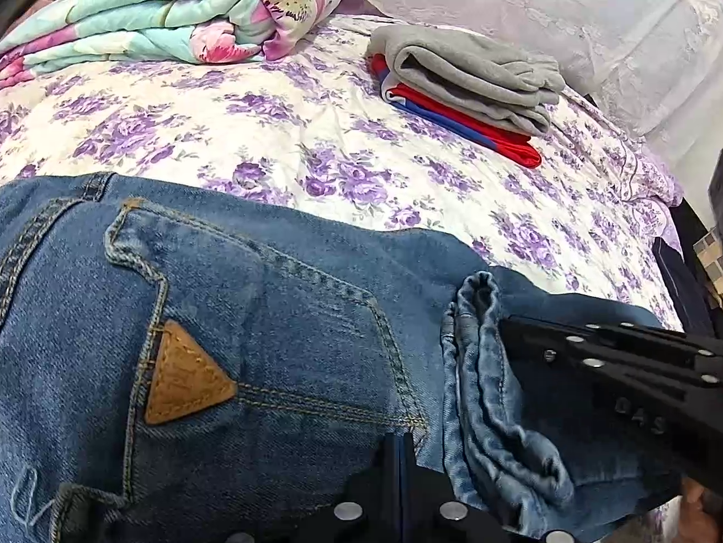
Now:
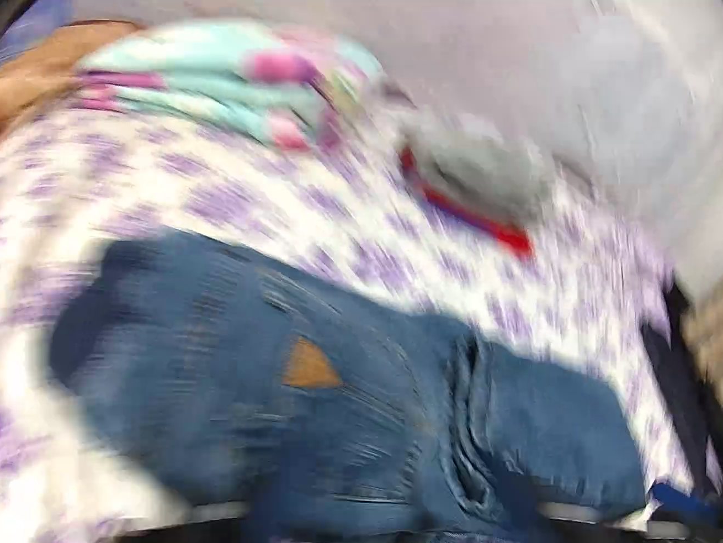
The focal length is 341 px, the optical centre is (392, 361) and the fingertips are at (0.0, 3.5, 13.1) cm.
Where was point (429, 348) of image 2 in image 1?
[417, 290]
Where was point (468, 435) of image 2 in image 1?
[483, 416]
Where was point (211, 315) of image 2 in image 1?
[10, 317]
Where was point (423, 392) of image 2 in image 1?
[410, 364]
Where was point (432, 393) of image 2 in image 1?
[425, 362]
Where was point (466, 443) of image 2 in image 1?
[481, 430]
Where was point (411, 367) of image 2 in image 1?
[389, 327]
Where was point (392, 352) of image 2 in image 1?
[356, 305]
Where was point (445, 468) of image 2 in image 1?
[455, 480]
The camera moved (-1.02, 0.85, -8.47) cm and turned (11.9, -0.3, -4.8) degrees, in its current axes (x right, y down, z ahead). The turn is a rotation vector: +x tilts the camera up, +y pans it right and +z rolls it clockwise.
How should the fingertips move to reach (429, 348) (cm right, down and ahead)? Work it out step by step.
In image 1: (417, 290)
Lens distortion: too large to triangulate
Depth ≈ 22.7 cm
Right of the camera = (x - centre x) × depth / focal length = (429 - 392) × 22.7 / 341 = 2.5 cm
Down from the camera = (y - centre y) × depth / focal length = (348 - 361) × 22.7 / 341 = -0.9 cm
From the fingertips = (right, down, depth) - fingertips = (2.5, -0.9, 22.7) - (0.0, 3.5, 13.1) = (2.5, -4.4, 9.6) cm
Between the fingers? no
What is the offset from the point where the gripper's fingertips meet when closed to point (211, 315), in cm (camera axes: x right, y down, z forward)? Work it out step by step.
In image 1: (10, 317)
Lens distortion: too large to triangulate
Depth ≈ 12.5 cm
Right of the camera ≈ -7.4 cm
Down from the camera ≈ -1.9 cm
From the fingertips = (right, down, depth) - fingertips = (-7.4, -1.9, 12.5) - (0.0, 3.5, 13.1) = (-7.4, -5.4, -0.6) cm
Between the fingers? no
